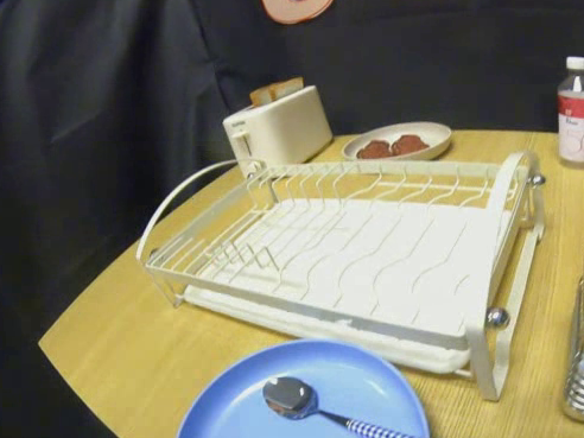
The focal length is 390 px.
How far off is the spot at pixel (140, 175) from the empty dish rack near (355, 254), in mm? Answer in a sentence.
A straight line from the empty dish rack near (355, 254) to the spot at pixel (140, 175) would be 881 millimetres long.

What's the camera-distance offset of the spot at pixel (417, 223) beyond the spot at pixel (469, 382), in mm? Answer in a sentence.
Along the optical axis, the spot at pixel (417, 223) is offset behind the spot at pixel (469, 382) by 189 millimetres.

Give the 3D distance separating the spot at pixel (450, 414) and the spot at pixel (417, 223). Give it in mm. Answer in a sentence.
A string stretched from the spot at pixel (450, 414) to the spot at pixel (417, 223) would measure 251 millimetres.

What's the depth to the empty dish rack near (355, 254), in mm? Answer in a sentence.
The empty dish rack near (355, 254) has a depth from the camera of 401 millimetres.

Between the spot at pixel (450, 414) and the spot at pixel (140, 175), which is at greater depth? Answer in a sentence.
Of the two, the spot at pixel (450, 414) and the spot at pixel (140, 175), the farther is the spot at pixel (140, 175).

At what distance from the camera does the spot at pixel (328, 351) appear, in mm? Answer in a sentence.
The spot at pixel (328, 351) is at a depth of 279 millimetres.

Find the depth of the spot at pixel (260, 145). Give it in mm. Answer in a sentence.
The spot at pixel (260, 145) has a depth from the camera of 702 millimetres.

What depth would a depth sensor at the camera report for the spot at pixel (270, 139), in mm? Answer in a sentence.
The spot at pixel (270, 139) is at a depth of 696 millimetres.

